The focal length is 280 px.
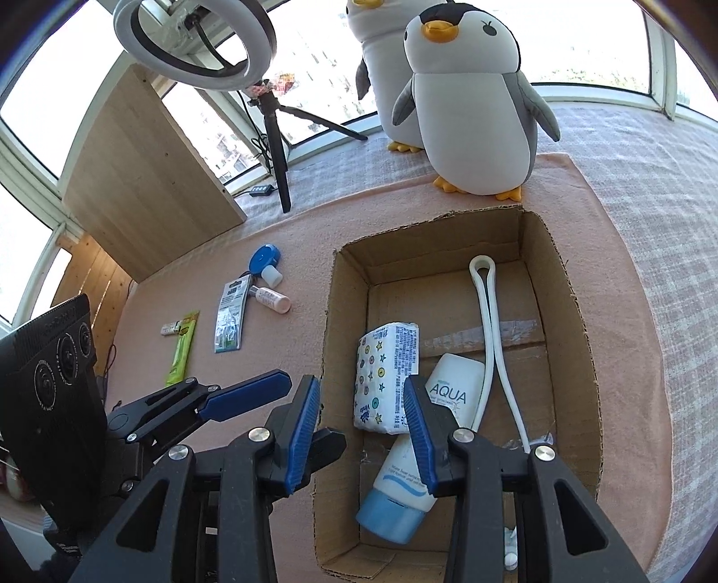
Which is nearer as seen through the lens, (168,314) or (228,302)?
(228,302)

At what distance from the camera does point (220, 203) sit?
44.3cm

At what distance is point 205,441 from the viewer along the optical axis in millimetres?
291

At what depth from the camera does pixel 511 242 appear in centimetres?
20.8

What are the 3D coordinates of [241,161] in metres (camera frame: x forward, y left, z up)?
(0.518, 0.270, 0.338)

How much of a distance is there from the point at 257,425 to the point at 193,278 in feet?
1.189

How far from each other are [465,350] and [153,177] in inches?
23.70

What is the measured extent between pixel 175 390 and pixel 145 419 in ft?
0.103

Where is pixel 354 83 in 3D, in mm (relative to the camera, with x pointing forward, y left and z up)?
(364, 11, 400)

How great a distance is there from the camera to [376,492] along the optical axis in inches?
6.25

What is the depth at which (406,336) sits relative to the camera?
188mm

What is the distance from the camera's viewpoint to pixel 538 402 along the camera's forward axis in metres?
0.168

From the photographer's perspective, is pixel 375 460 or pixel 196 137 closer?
pixel 375 460

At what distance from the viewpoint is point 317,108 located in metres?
0.411

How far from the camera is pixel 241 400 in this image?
14.8cm

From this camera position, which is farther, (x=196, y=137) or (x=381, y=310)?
(x=196, y=137)

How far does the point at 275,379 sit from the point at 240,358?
19.2 cm

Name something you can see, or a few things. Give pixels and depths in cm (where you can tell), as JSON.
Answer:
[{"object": "green packet", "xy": [182, 348], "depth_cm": 37.6}, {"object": "white looped cord", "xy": [487, 314]}, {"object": "small pale bottle", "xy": [272, 299], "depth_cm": 31.1}, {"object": "open cardboard box", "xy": [334, 323], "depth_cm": 21.2}, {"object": "white sunscreen tube", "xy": [402, 480], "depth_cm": 15.5}, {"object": "blue round case", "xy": [265, 260], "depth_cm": 36.3}]
